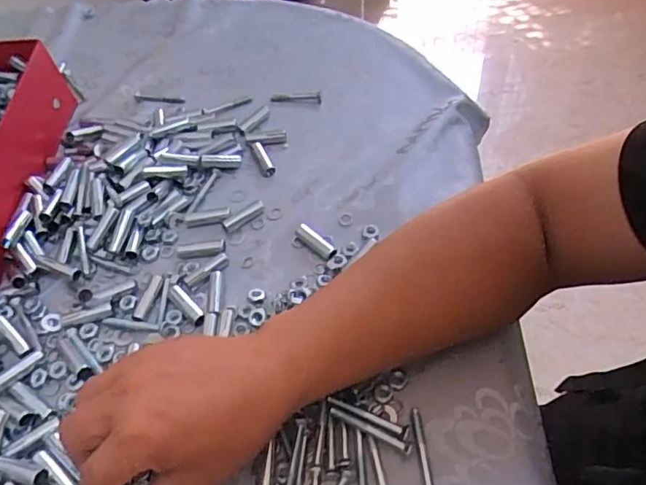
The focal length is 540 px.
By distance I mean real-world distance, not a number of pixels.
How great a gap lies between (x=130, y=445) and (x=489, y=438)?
0.719 ft

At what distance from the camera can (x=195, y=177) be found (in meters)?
0.501

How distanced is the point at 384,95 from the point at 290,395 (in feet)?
1.158

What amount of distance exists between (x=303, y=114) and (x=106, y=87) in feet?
0.773

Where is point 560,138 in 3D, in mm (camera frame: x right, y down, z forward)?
(745, -327, 1701)

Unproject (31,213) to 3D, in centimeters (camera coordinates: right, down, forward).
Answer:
(-25.2, -2.5, 46.3)

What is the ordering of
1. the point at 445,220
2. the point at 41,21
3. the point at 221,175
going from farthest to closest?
the point at 41,21 → the point at 221,175 → the point at 445,220

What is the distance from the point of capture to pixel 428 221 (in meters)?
0.363

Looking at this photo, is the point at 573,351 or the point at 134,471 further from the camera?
the point at 573,351

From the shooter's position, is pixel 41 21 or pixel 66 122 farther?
pixel 41 21

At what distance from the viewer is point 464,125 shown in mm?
525

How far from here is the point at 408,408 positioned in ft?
1.180

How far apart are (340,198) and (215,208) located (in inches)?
4.38

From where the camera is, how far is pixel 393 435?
345 mm

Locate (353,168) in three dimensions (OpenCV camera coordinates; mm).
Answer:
(28, -68, 496)

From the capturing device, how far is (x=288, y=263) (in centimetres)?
44.0

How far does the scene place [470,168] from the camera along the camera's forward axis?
496mm

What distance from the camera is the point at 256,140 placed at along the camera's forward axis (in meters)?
0.524

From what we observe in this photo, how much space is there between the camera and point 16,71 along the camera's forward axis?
0.539 metres

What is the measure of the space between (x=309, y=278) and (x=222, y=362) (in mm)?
133

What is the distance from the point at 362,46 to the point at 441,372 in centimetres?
39.1

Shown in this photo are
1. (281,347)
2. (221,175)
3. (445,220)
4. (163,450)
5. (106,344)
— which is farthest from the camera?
(221,175)
